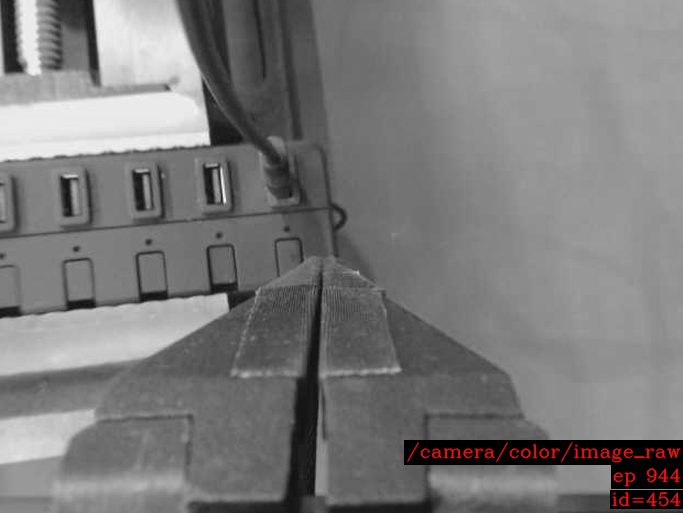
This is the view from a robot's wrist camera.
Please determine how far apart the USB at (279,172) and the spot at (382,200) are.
8.9 cm
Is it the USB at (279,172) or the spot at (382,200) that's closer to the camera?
the USB at (279,172)
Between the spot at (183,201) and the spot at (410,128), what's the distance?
10.8 cm
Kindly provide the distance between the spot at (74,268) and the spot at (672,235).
23.2 cm
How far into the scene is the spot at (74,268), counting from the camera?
20.7 cm
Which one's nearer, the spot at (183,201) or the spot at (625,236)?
the spot at (183,201)
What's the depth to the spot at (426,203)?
28.2 cm
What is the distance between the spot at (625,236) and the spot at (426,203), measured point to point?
8.4 cm
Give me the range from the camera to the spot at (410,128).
28.5 cm
